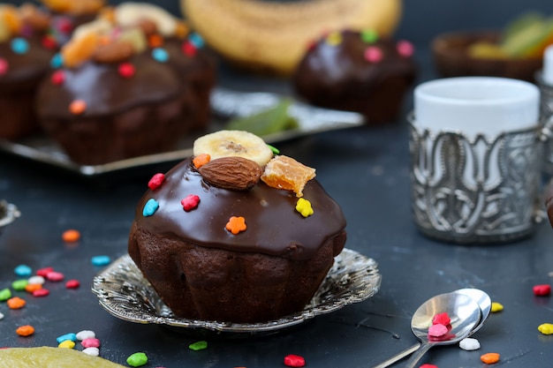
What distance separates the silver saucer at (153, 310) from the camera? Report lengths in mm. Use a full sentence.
The silver saucer at (153, 310) is at a depth of 498 millimetres.

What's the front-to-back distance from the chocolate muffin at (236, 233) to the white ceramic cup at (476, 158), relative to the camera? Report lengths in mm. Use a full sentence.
Along the viewing axis, the white ceramic cup at (476, 158) lies beyond the chocolate muffin at (236, 233) by 98 millimetres.

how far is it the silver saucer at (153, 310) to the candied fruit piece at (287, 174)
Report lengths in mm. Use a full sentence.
The silver saucer at (153, 310) and the candied fruit piece at (287, 174) are 69 millimetres apart.

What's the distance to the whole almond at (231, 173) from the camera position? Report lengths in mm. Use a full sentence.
The camera sees the whole almond at (231, 173) at a depth of 476 millimetres.

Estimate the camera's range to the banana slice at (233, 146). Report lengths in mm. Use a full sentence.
From the viewpoint of this photo, the banana slice at (233, 146) is 496 millimetres away.

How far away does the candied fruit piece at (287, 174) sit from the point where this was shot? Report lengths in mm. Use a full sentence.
The z-distance from the camera to the candied fruit piece at (287, 174) is 482 millimetres.

